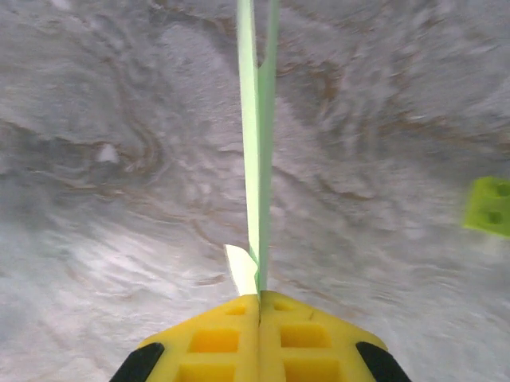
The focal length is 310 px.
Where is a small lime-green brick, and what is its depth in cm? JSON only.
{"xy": [488, 214], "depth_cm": 17.7}
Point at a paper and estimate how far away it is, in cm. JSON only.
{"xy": [257, 81], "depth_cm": 24.8}
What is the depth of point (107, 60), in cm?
29.3
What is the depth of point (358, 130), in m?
0.221
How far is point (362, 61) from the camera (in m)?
0.225
